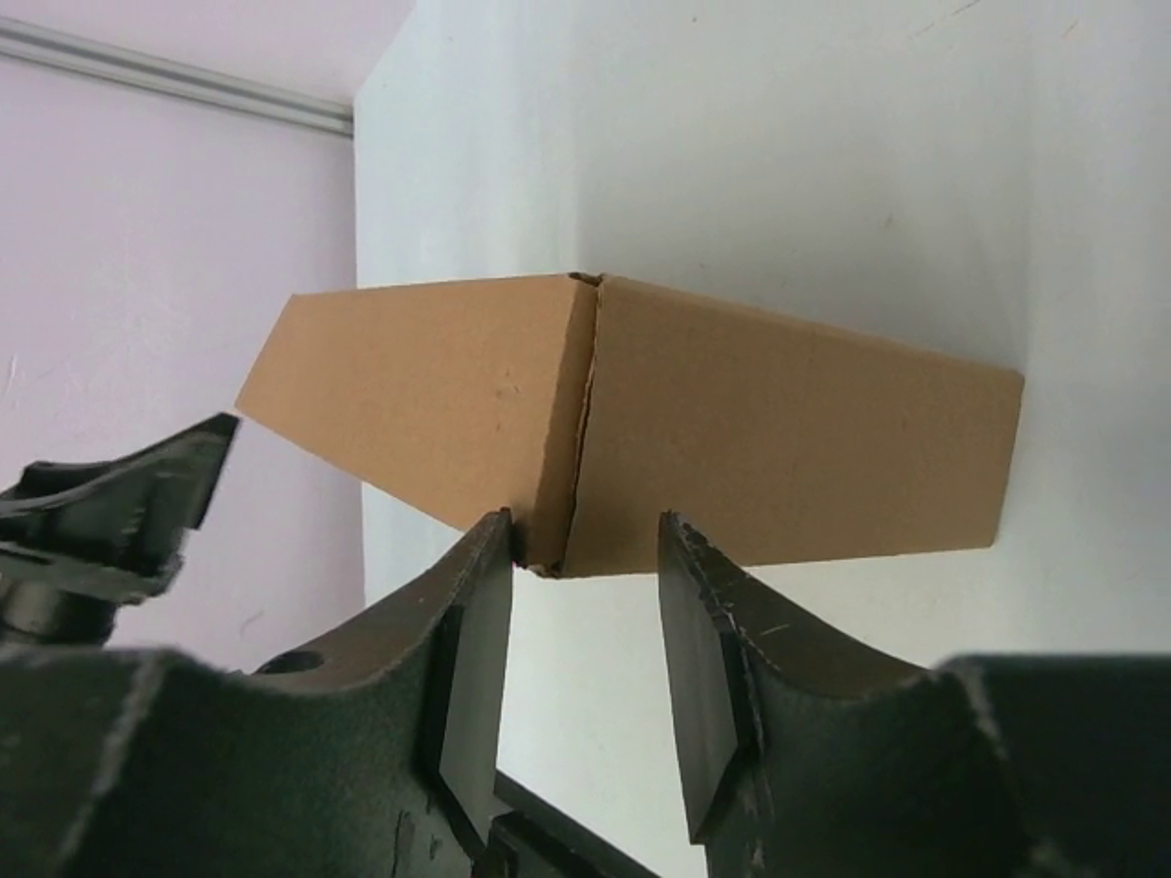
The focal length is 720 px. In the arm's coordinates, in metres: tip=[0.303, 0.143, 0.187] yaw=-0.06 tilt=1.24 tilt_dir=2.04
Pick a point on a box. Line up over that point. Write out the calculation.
Box: at (732, 430)
Spot straight below the gripper: (633, 523)
Gap right in the image ≈ 0.003 m
Gap up in the image ≈ 0.021 m
Image right, in the arm's axes = (cos(yaw), sin(yaw)) = (cos(-0.06), sin(-0.06)) = (0.998, -0.060)
Image up, in the arm's axes = (-sin(yaw), cos(yaw)) = (0.060, 0.998)
Move = gap right * image right + gap up * image up = 0.003 * (0.998, -0.060) + 0.021 * (0.060, 0.998) = (0.004, 0.021) m
Goal = tip + move = (0.303, 0.143) + (0.004, 0.021) = (0.307, 0.164) m
Length of the move = sqrt(0.004^2 + 0.021^2) = 0.021 m
Lined up before moving (within 0.02 m)? 0.021 >= 0.02, so no
